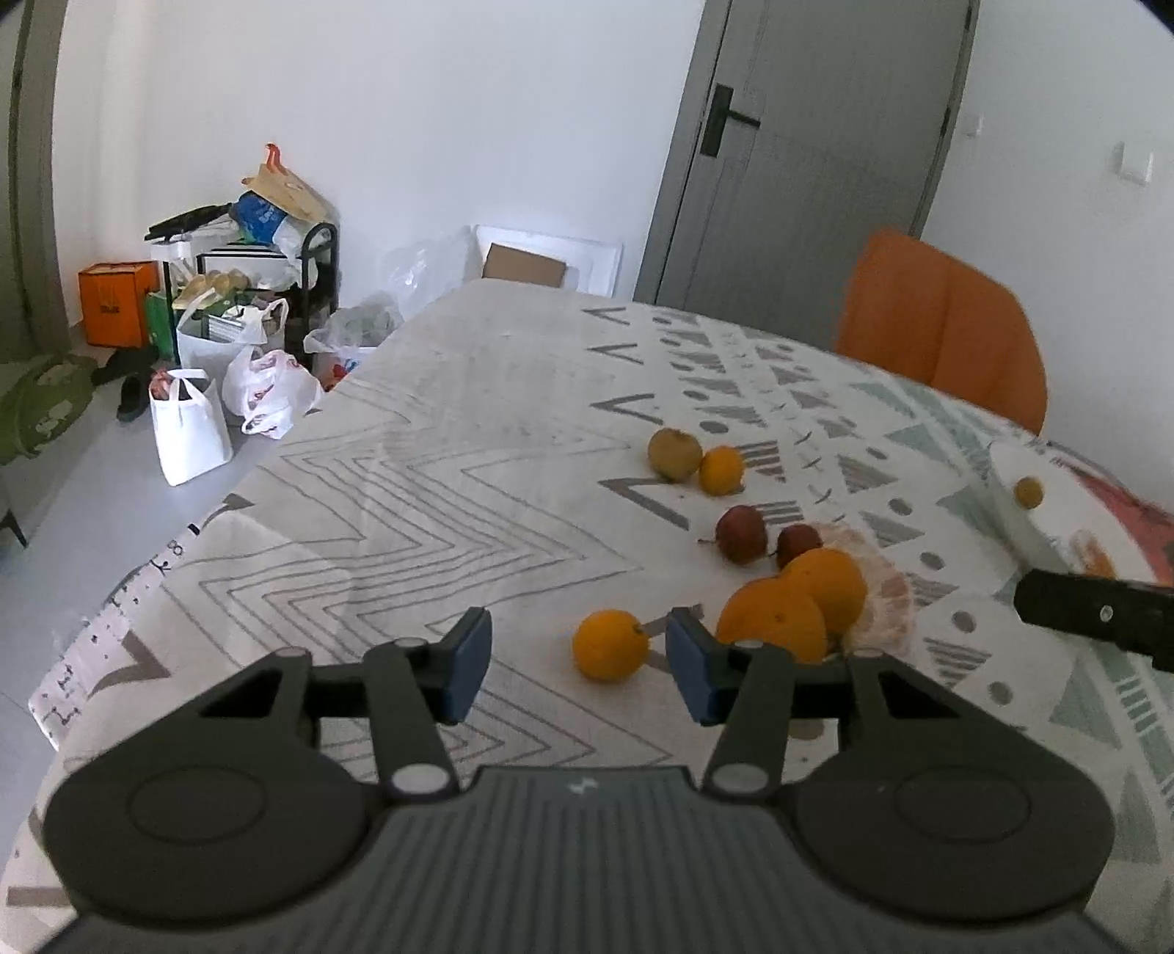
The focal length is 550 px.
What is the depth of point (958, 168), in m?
1.201
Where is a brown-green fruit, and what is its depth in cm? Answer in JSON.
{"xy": [673, 453], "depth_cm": 27.5}
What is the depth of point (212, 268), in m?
1.482
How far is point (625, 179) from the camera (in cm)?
145.6
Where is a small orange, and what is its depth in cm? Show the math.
Location: (721, 470)
Edge pixels: (721, 446), (721, 496)
Span in the image = 496 - 446 = 50 px
Actual span ≈ 2.6 cm
Distance = focal length × actual span / span in the image = 550 × 2.6 / 50 = 28.6 cm
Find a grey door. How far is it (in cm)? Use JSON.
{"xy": [800, 147], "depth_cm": 133.6}
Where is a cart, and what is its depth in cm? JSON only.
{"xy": [321, 232], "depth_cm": 144.3}
